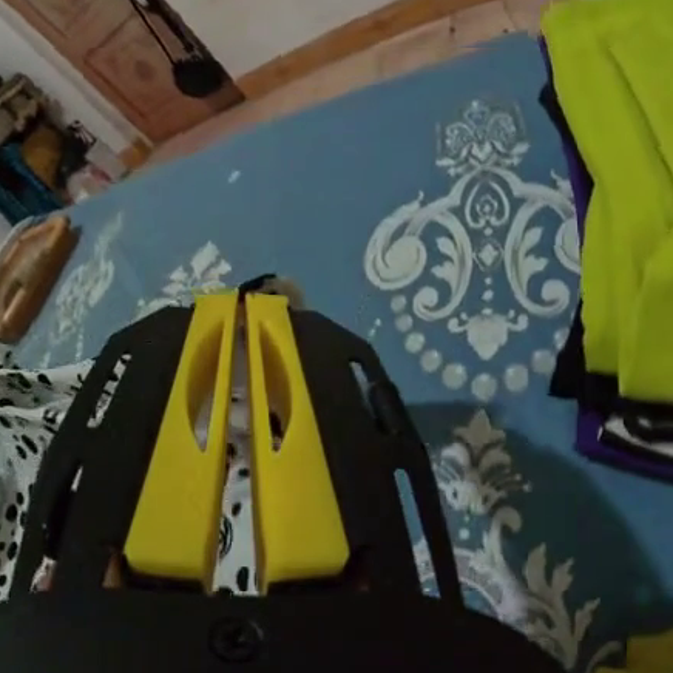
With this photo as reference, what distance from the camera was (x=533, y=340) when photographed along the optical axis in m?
0.306

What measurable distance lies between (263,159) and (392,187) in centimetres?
26.4

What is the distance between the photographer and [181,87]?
86.04 inches

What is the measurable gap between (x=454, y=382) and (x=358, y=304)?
0.405ft

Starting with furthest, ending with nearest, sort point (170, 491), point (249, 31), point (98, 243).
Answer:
1. point (249, 31)
2. point (98, 243)
3. point (170, 491)

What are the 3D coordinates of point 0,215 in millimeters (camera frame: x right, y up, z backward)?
(-2710, 993, -2724)

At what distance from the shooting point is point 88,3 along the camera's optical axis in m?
1.835

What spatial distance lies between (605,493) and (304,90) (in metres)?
2.217

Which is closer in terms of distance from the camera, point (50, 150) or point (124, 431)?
point (124, 431)

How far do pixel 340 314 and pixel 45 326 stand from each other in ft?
2.353

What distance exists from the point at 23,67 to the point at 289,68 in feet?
6.460

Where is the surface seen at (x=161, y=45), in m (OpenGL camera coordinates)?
(-0.956, 1.725, -2.045)

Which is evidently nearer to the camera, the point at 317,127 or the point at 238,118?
the point at 317,127

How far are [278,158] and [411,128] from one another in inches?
8.47

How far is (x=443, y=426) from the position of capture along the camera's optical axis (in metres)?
0.307

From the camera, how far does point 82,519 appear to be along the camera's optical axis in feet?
0.189

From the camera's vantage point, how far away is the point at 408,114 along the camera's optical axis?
1.656 ft

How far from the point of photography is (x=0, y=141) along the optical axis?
216.3cm

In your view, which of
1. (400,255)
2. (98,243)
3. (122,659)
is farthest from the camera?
(98,243)

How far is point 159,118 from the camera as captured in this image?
2620 mm

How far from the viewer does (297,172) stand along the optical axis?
561mm

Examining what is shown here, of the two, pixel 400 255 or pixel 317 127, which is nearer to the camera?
pixel 400 255

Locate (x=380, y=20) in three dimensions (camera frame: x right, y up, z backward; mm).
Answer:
(283, 1478, -1751)
